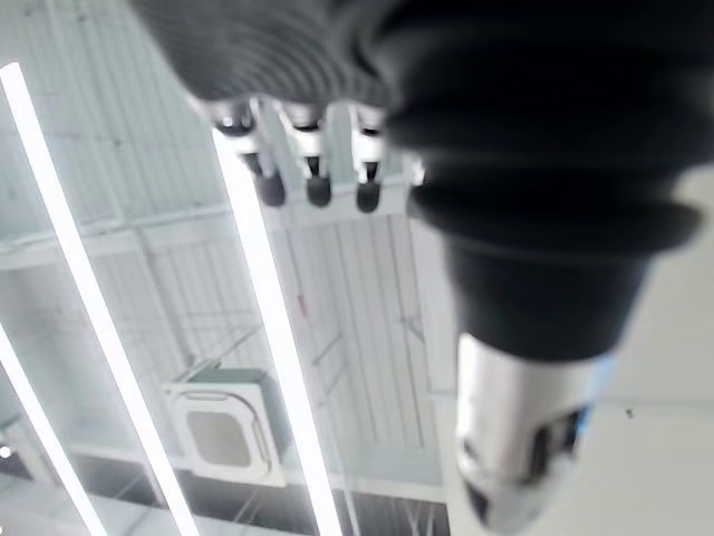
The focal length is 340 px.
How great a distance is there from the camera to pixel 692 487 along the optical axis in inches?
47.25

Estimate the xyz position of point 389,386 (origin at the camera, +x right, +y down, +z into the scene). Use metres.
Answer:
(0.149, 0.629, 1.965)

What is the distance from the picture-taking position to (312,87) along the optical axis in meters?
0.065

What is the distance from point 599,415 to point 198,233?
6.574 ft

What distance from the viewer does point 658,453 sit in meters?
1.193

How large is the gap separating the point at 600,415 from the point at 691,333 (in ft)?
1.299

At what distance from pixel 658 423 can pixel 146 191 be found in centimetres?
252.2

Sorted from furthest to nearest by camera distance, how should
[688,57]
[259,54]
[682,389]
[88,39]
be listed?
[88,39] → [682,389] → [259,54] → [688,57]

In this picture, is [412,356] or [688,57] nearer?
[688,57]

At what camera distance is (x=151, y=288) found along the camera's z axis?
2051 millimetres

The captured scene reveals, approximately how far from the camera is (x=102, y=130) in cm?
179.4

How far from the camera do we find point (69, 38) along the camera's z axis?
168.7cm

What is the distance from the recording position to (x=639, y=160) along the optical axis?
4.1cm

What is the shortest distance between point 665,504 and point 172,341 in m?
2.561

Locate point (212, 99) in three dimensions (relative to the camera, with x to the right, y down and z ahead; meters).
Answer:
(-0.035, -0.041, 0.078)

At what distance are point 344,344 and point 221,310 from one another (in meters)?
0.763

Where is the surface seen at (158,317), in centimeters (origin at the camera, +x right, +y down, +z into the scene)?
(-127.9, 23.8, 210.3)

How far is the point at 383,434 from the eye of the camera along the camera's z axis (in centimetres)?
207.3

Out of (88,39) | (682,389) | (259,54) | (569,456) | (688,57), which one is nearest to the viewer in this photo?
(688,57)

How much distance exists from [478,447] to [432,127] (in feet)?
0.194

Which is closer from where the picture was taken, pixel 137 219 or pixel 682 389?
pixel 682 389

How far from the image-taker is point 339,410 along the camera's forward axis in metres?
2.072

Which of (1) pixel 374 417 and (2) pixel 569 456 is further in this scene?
(1) pixel 374 417
